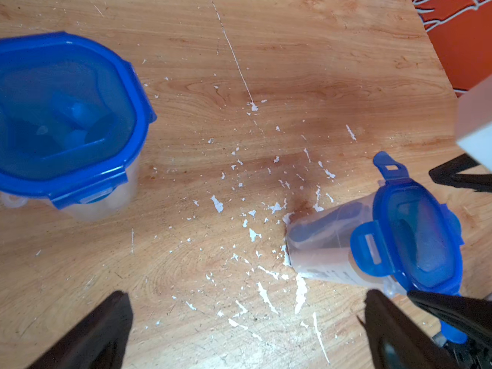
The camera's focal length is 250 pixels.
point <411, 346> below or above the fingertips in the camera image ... Below.
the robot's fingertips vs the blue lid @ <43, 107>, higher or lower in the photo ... Lower.
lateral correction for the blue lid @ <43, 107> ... Left 101 mm.
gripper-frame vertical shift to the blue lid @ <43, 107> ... Up 54 mm.
